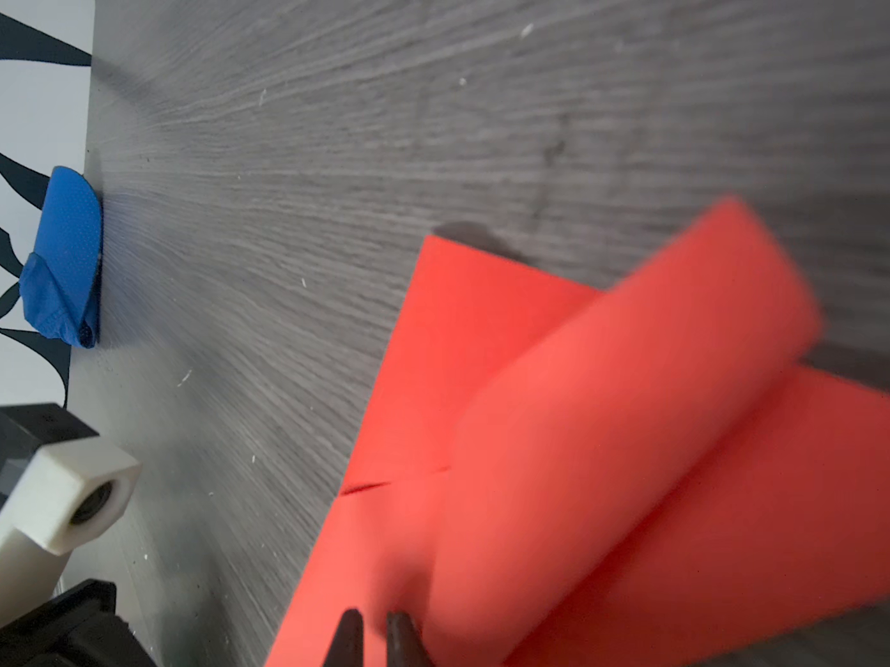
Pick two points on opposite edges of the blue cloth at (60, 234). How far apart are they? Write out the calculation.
True size ≈ 15.1 cm
Edges: (58, 338), (62, 167)
Apparent size = √((62 - 58)² + (338 - 167)²) = 171 px
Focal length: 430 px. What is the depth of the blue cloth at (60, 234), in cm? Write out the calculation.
Distance = focal length × true size / apparent size = 430 × 15.1 / 171 = 38.0 cm
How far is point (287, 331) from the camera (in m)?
0.138
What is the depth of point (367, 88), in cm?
11.1
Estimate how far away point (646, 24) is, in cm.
6.3
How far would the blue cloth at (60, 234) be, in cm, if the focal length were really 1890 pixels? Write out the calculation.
Distance = focal length × true size / apparent size = 1890 × 15.1 / 171 = 166.9 cm
